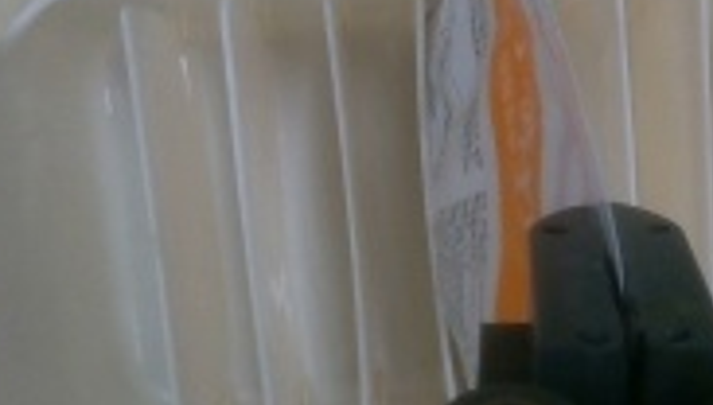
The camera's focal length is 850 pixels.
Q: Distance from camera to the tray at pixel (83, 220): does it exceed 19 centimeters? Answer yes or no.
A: yes
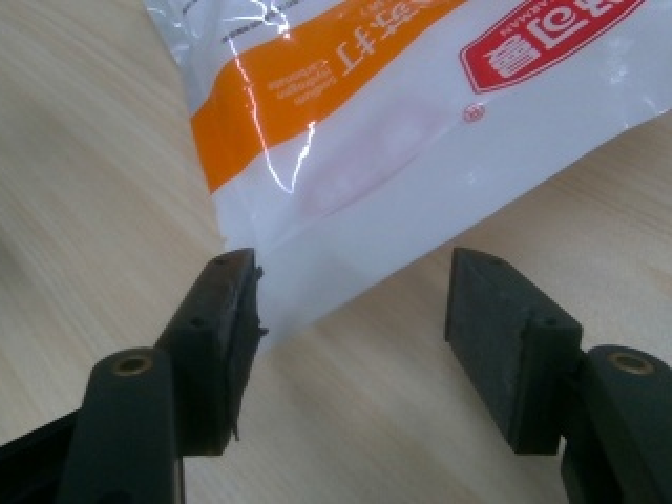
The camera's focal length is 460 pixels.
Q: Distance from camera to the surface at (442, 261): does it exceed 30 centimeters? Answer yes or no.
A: no
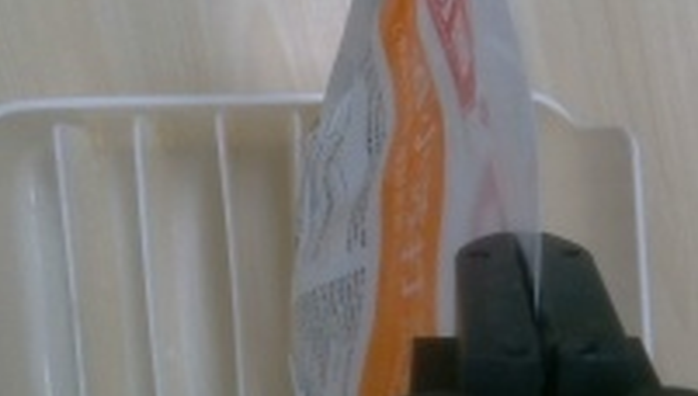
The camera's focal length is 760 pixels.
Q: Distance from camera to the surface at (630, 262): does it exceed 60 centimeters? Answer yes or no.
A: no
